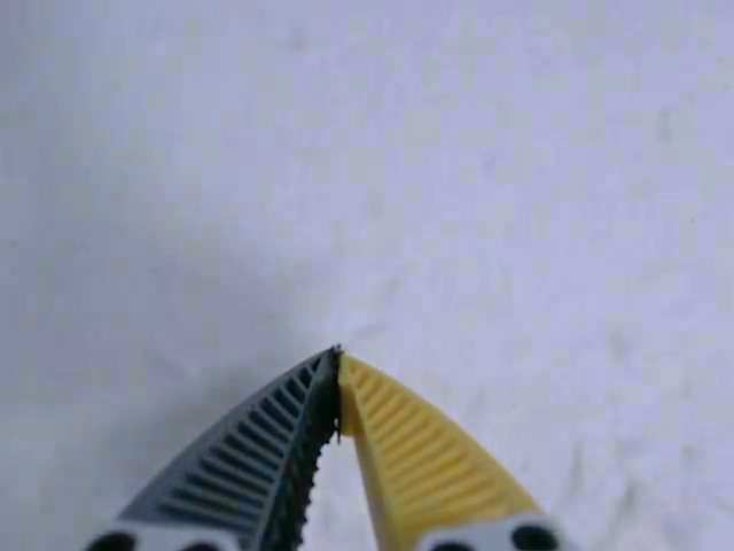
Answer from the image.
Depth of the spot at pixel (466,394) from the viewer?
Answer: 15.0 centimetres
Can you tell how far the spot at pixel (584,107) is from the camera?
Answer: 16.8 centimetres
What's the z-distance of the spot at pixel (165,435) from the camera?
Answer: 13.8 centimetres
Report the depth value at the spot at pixel (197,134).
Answer: 15.0 centimetres
